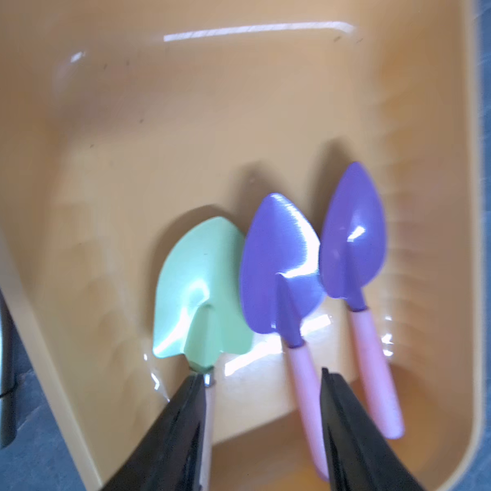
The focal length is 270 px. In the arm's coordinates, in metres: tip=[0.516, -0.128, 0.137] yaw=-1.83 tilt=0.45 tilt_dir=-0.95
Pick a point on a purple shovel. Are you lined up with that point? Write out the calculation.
Purple shovel: pixel (354, 226)
Going straight down, the gripper lands at: (214, 292)
Gap right in the image ≈ 0.113 m
Gap up in the image ≈ 0.043 m
Image right, in the arm's axes = (cos(yaw), sin(yaw)) = (cos(-1.83), sin(-1.83)) = (-0.256, -0.967)
Image up, in the arm's axes = (-sin(yaw), cos(yaw)) = (0.967, -0.256)
Move = gap right × image right + gap up × image up = 0.113 × (-0.256, -0.967) + 0.043 × (0.967, -0.256) = (0.013, -0.120) m
Goal = tip + move = (0.516, -0.128) + (0.013, -0.120) = (0.529, -0.248) m
Length of the move = √(0.013² + (-0.120)²) = 0.121 m
Lined up (within 0.02 m)? 0.121 ≥ 0.02, so no
